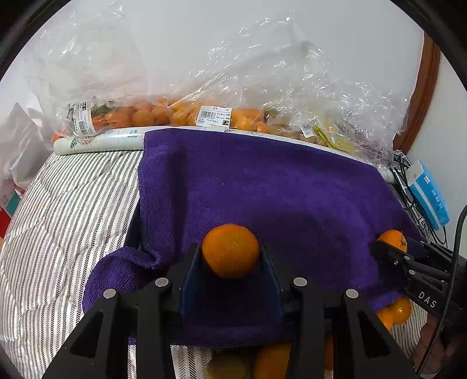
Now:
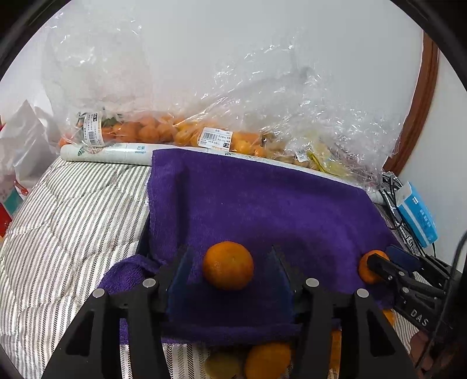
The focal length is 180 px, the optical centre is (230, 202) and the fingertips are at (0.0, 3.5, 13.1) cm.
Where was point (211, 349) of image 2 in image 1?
[215, 350]
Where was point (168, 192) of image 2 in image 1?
[161, 173]
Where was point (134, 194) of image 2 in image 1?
[128, 180]
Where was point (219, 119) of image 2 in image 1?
[216, 96]
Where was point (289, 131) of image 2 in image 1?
[292, 106]
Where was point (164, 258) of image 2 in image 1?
[157, 249]
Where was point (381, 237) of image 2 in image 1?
[396, 217]
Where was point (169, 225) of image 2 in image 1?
[163, 210]
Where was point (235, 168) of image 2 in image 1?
[237, 145]
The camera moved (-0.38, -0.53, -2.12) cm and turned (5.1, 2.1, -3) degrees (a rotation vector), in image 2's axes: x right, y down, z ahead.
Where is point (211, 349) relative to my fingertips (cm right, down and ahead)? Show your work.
In image 1: (215, 350)
Lens distortion: too large to triangulate
Estimated depth ≈ 10.3 cm
Right of the camera ≈ -1.5 cm
Down from the camera ≈ 11.3 cm
Offset = (right, down, depth) − fingertips = (-1.5, 11.3, 10.3) − (0.0, 3.5, 13.1) = (-1.5, 7.8, -2.8) cm
If I closed now, would that point be between the fingertips? no
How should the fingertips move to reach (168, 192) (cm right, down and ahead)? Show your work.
In image 1: (161, 173)
Lens distortion: small
Corrected for the turn = (161, 173) rotated by (-5.1, -2.1, 3) degrees = (155, 185)
Disparity in x = 155 − 168 = -13 px
Pixels from centre = 155 − 230 = -75 px
Depth = (focal length × move right − pixels from centre × move ahead) / disparity = (180 × (-0.38) − (-75) × (-2.12)) / (-13) = (-68.4 − 159) / (-13) = -227.4 / (-13) = 17.5 cm
Right of the camera ≈ -6.3 cm
Down from the camera ≈ -1.0 cm
Offset = (right, down, depth) − fingertips = (-6.3, -1.0, 17.5) − (0.0, 3.5, 13.1) = (-6.3, -4.5, 4.4) cm
If I closed now, would that point be between the fingertips? no
